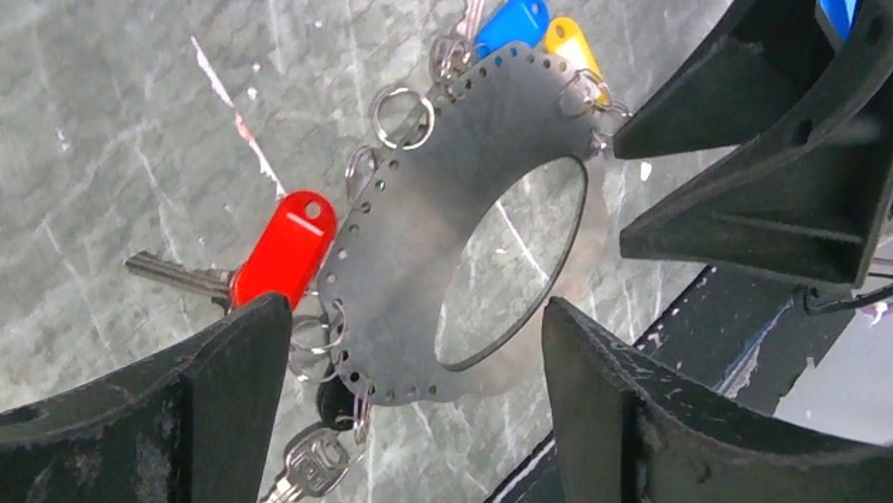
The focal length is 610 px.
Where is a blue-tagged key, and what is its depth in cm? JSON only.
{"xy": [517, 23], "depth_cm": 26.3}
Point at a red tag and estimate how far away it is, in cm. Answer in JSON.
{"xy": [283, 264], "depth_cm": 20.8}
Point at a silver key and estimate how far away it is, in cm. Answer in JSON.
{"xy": [204, 282], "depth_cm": 20.0}
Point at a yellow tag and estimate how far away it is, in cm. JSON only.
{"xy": [562, 41], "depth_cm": 28.0}
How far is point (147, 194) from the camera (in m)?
0.19
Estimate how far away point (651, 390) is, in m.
0.09
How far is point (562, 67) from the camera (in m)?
0.28
